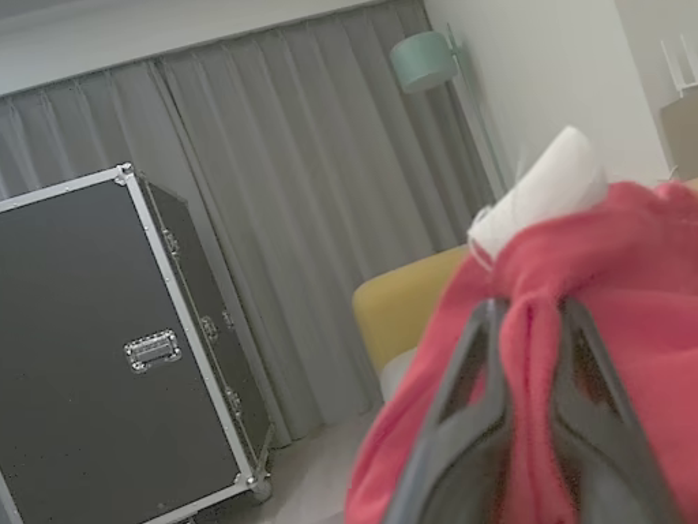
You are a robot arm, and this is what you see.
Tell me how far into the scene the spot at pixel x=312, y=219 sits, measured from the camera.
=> From the viewpoint of this photo, the spot at pixel x=312, y=219 is 3.57 meters away.
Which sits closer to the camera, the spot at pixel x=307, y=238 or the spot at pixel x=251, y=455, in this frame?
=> Looking at the spot at pixel x=307, y=238 and the spot at pixel x=251, y=455, the camera sits closer to the spot at pixel x=251, y=455.
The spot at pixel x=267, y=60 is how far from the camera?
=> In this image, the depth of the spot at pixel x=267, y=60 is roughly 3.62 meters.
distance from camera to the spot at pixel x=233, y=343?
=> The camera sees the spot at pixel x=233, y=343 at a depth of 3.15 meters.
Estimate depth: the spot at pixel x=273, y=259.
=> Relative to the camera, the spot at pixel x=273, y=259 sits at a depth of 3.55 meters.
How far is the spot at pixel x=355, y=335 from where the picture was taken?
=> The distance between the lens and the spot at pixel x=355, y=335 is 3.53 meters.
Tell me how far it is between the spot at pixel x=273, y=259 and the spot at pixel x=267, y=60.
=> Between the spot at pixel x=273, y=259 and the spot at pixel x=267, y=60, the distance is 1.02 meters.
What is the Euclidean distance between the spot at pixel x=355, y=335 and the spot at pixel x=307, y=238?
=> The direct distance between the spot at pixel x=355, y=335 and the spot at pixel x=307, y=238 works out to 0.55 meters.
